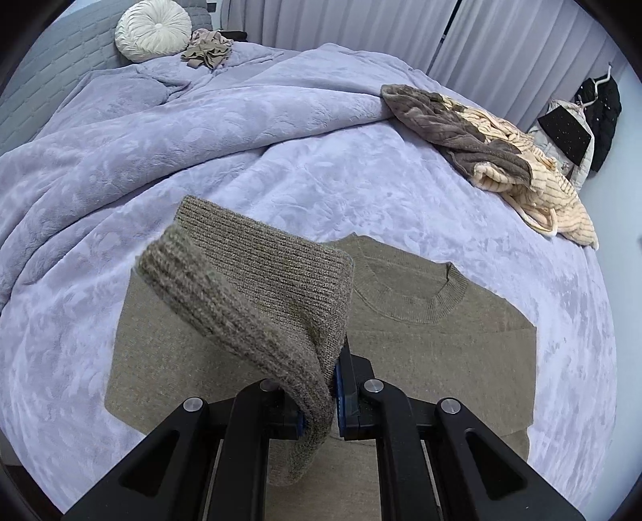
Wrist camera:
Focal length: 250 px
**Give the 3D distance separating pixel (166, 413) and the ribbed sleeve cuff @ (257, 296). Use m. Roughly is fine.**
~0.19m

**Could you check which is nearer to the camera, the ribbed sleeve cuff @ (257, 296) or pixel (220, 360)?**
the ribbed sleeve cuff @ (257, 296)

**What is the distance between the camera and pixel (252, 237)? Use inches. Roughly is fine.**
~3in

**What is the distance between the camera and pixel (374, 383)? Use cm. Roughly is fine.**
~8cm

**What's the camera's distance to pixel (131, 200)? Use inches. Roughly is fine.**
~10in

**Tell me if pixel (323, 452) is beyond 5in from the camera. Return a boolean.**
true

